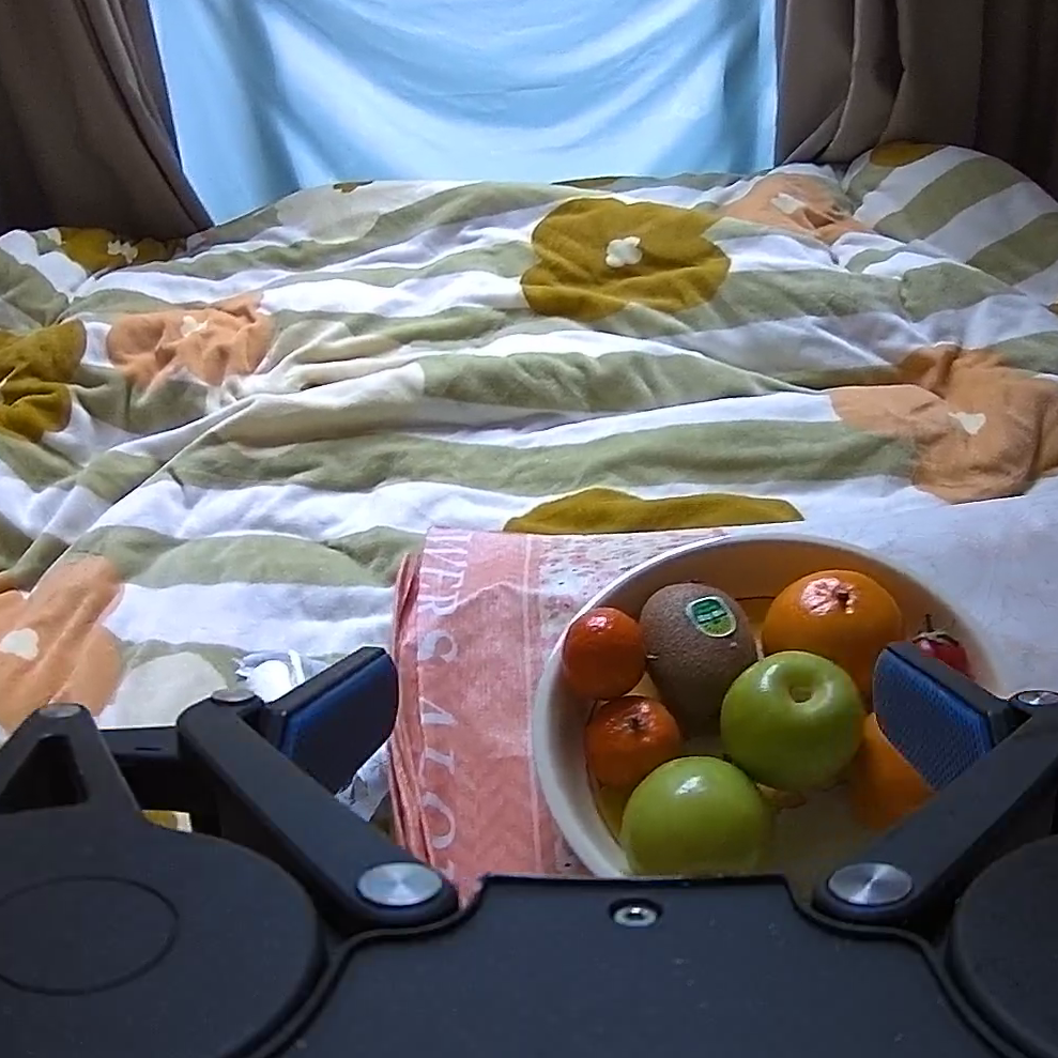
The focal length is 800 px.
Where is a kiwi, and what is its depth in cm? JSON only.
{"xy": [698, 638], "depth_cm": 32.2}
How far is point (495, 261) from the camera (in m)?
1.024
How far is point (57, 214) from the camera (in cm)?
116.1
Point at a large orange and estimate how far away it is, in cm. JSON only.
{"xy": [834, 613], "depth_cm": 31.6}
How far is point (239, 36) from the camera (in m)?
1.206
